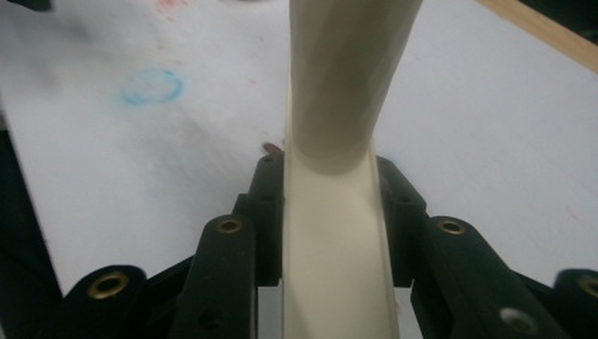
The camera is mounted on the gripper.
depth reading for the point at (547, 102)	29 cm
the point at (467, 96) depth (from camera)	29 cm
estimated depth of the point at (501, 92)	29 cm
farther item, the point at (413, 173) vs the point at (246, 72)	the point at (246, 72)
estimated depth of the point at (264, 55)	29 cm
the point at (439, 139) camera depth	26 cm
